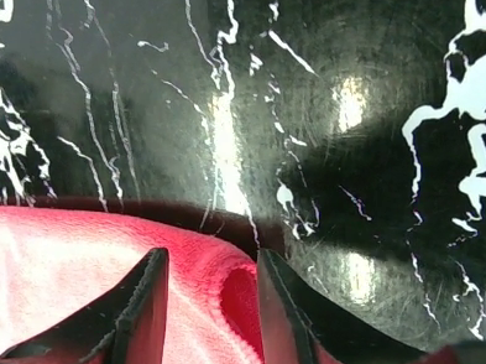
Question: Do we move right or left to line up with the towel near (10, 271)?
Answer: Should be left.

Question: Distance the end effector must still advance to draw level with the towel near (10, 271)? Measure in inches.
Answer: 2.1 inches.

